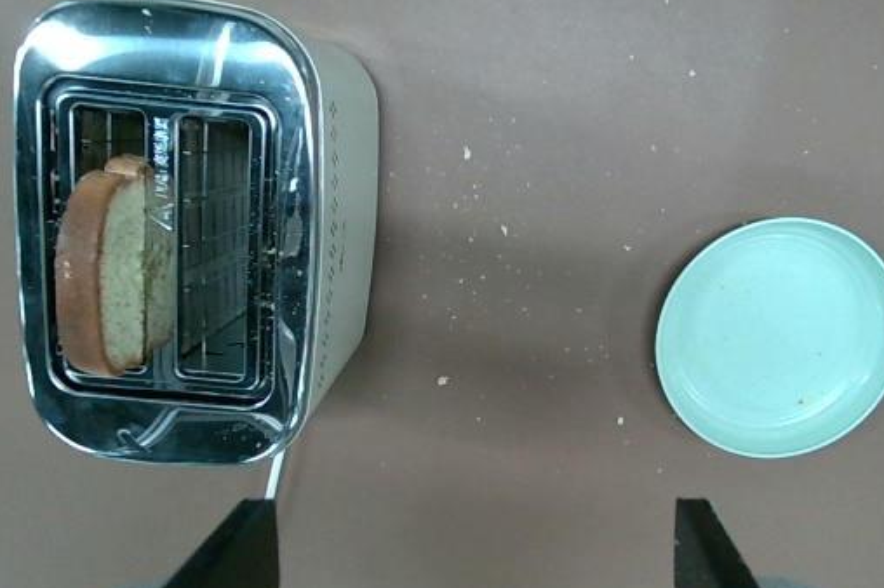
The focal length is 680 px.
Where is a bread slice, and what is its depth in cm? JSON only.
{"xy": [115, 249], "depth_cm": 31.1}
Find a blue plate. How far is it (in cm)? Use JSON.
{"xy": [783, 319], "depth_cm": 54.4}
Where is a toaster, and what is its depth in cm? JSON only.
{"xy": [249, 119], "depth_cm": 33.3}
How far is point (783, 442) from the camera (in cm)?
55.9
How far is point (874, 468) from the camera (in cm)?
58.0
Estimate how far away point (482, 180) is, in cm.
52.3
